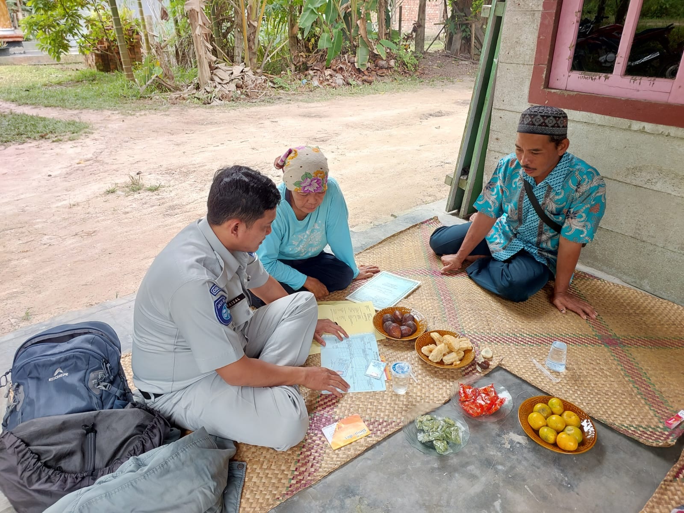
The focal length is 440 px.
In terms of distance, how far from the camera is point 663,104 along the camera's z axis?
8.19 feet

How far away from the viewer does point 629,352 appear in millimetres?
2287

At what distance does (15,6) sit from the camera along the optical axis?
14.4 metres

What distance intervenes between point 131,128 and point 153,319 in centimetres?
599

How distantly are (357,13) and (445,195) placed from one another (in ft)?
23.9

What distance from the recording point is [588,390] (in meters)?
2.04

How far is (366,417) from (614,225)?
7.16 ft

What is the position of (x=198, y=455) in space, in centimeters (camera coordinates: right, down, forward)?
(-49, 68, 150)

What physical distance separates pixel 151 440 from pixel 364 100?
8.29m

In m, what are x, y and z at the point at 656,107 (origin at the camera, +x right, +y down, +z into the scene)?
(1.80, -0.85, 2.51)

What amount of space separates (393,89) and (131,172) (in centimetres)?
677

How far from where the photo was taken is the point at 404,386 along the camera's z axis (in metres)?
2.01

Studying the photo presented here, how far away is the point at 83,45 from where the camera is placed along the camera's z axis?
10.4m

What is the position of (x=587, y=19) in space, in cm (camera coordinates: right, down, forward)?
(156, -150, 278)

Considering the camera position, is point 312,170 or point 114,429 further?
point 312,170

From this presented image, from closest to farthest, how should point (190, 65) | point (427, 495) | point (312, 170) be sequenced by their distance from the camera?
1. point (427, 495)
2. point (312, 170)
3. point (190, 65)

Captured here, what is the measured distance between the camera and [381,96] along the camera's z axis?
30.4 ft

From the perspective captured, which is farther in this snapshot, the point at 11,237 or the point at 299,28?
the point at 299,28

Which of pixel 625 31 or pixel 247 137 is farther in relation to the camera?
pixel 247 137

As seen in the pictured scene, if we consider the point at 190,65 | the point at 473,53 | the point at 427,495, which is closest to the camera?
the point at 427,495

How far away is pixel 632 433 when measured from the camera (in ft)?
5.88

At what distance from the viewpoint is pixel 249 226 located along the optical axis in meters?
1.61

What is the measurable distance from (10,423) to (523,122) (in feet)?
8.63
